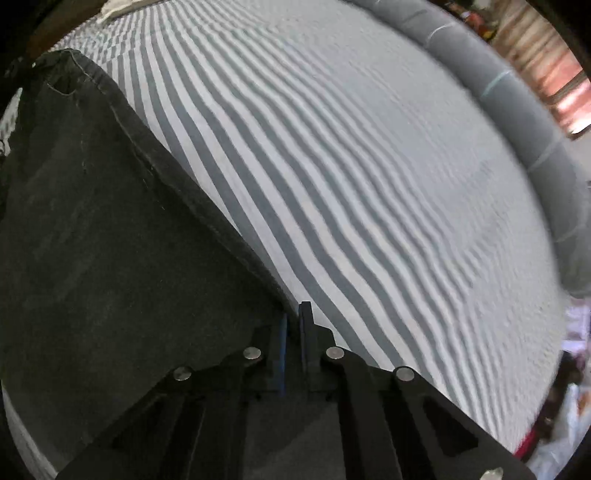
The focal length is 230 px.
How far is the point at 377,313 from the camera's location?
0.14 m

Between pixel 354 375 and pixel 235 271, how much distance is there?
0.09 meters

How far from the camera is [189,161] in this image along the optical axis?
13.5 cm

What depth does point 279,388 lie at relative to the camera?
0.06 metres

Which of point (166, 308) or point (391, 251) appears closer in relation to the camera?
point (166, 308)

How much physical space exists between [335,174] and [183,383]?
0.15 metres

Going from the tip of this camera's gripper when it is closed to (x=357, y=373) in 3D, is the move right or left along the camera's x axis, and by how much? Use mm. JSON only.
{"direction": "right", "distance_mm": 21}

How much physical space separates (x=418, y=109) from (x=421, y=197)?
5.32 inches

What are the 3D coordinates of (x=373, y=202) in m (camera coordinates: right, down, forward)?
(0.058, -0.035, 0.154)

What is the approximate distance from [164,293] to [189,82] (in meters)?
0.18

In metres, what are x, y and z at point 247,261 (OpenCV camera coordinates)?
(-0.027, 0.006, 0.133)

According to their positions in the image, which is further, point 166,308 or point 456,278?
point 456,278

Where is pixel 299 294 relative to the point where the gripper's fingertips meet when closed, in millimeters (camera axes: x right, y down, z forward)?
(2, -11, 1)

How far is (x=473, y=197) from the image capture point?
187 millimetres

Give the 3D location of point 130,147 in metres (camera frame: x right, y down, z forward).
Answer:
(-0.125, -0.080, 0.129)

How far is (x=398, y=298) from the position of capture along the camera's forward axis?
0.14m

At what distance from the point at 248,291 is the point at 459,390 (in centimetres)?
20.8

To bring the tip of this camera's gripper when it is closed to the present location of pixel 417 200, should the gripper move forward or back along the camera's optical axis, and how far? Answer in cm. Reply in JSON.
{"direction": "forward", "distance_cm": 3.5}

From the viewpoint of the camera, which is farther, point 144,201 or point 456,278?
point 456,278

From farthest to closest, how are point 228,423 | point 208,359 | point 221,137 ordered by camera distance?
point 221,137
point 208,359
point 228,423

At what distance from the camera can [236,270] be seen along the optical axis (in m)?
0.13

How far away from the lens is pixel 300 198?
144mm

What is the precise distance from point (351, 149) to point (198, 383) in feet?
0.58

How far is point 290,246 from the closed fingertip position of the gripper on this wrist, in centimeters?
4.0

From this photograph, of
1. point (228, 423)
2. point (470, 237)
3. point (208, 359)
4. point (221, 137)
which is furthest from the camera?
point (470, 237)

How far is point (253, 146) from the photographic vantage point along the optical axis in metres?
0.15

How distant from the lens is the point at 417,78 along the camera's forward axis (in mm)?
231
